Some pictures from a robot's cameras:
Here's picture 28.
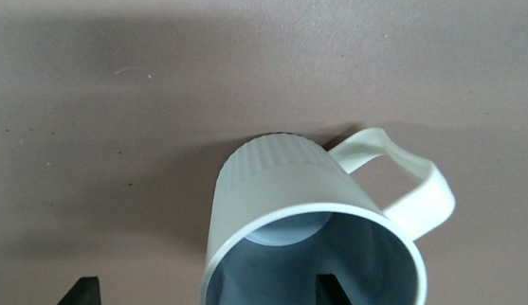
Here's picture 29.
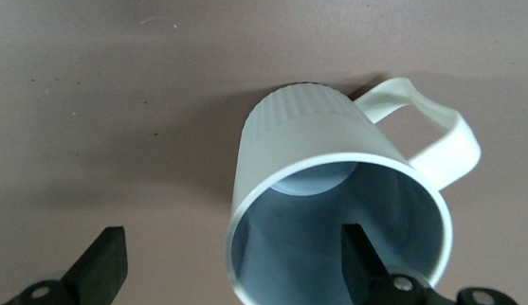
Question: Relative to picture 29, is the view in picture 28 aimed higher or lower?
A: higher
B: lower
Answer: A

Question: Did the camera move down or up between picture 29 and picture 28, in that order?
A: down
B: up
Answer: B

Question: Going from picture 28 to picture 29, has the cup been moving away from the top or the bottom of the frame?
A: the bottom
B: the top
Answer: A

